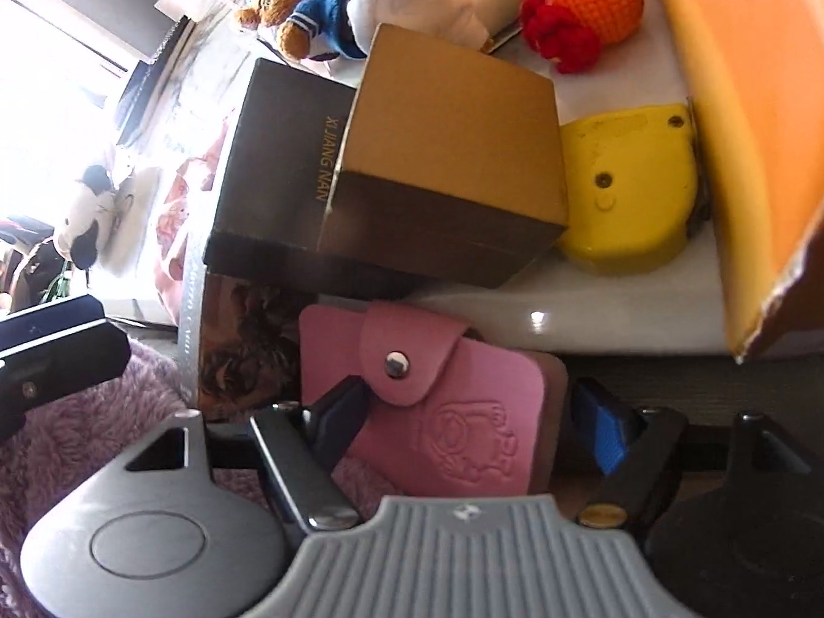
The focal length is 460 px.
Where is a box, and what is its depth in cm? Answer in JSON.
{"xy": [448, 185], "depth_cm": 10.4}
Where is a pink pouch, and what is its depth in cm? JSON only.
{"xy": [469, 423], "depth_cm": 13.8}
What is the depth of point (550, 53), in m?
0.155
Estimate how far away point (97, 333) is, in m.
0.104
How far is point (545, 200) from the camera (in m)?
0.115
